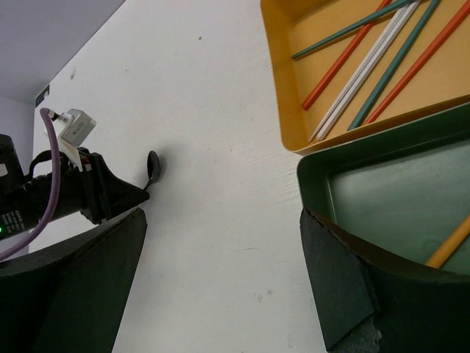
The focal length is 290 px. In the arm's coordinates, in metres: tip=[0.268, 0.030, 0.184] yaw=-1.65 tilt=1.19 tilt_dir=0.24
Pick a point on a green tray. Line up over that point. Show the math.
Green tray: pixel (323, 183)
Spot straight below the gripper: (338, 224)
Error right in the image ≈ -0.009 m
Error up in the image ≈ 0.040 m
Image right, in the arm's axes = (cos(yaw), sin(yaw)) = (cos(-1.65), sin(-1.65)) = (-0.079, -0.997)
Image up, in the arm's axes = (-sin(yaw), cos(yaw)) = (0.997, -0.079)
Move = error right · image right + error up · image up = -0.009 · (-0.079, -0.997) + 0.040 · (0.997, -0.079) = (0.041, 0.006) m
New position = tip + move = (0.268, 0.030) + (0.041, 0.006) = (0.309, 0.036) m
Distance to move = √(0.041² + 0.006²) = 0.041 m
Lined up before moving (within 0.02 m)? 0.041 ≥ 0.02, so no
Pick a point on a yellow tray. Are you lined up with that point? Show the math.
Yellow tray: pixel (277, 73)
Spot straight below the gripper: (338, 224)
Error right in the image ≈ -0.033 m
Error up in the image ≈ 0.148 m
Image right, in the arm's axes = (cos(yaw), sin(yaw)) = (cos(-1.65), sin(-1.65)) = (-0.079, -0.997)
Image up, in the arm's axes = (-sin(yaw), cos(yaw)) = (0.997, -0.079)
Move = error right · image right + error up · image up = -0.033 · (-0.079, -0.997) + 0.148 · (0.997, -0.079) = (0.150, 0.021) m
New position = tip + move = (0.268, 0.030) + (0.150, 0.021) = (0.418, 0.051) m
Distance to move = √(0.150² + 0.021²) = 0.151 m
Lined up (within 0.02 m)? 0.151 ≥ 0.02, so no
